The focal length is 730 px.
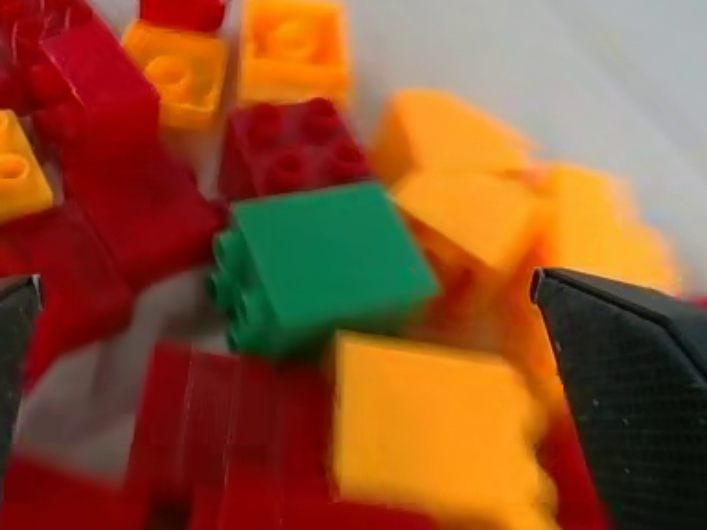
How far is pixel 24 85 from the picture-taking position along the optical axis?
172 millimetres

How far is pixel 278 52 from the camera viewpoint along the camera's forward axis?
19.7 centimetres

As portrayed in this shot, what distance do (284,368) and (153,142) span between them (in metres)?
0.07

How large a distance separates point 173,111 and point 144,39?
0.088ft

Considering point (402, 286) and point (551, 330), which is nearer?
point (551, 330)

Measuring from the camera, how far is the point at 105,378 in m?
0.15

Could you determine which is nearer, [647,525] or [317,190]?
[647,525]

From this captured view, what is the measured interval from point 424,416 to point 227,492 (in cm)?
3.8

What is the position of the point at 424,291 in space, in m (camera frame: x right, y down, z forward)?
(0.014, 0.005, 0.152)

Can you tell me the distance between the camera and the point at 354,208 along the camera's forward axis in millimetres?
160

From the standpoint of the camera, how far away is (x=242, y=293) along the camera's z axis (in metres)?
0.15

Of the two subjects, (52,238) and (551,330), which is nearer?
(551,330)

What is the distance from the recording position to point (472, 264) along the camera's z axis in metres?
0.16

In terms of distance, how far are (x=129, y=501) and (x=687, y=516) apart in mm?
88

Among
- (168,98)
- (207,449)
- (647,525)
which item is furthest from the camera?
(168,98)

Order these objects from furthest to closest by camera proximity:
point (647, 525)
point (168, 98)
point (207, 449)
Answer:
1. point (168, 98)
2. point (207, 449)
3. point (647, 525)

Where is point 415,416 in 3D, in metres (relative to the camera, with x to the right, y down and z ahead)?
(0.011, 0.028, 0.137)

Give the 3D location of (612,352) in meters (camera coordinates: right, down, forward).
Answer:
(0.030, 0.010, 0.089)

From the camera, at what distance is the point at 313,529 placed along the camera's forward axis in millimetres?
121

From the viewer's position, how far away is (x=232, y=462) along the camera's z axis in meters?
0.14

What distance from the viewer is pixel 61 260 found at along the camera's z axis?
148 mm

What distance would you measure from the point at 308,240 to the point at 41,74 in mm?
77

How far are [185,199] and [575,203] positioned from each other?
9.2cm
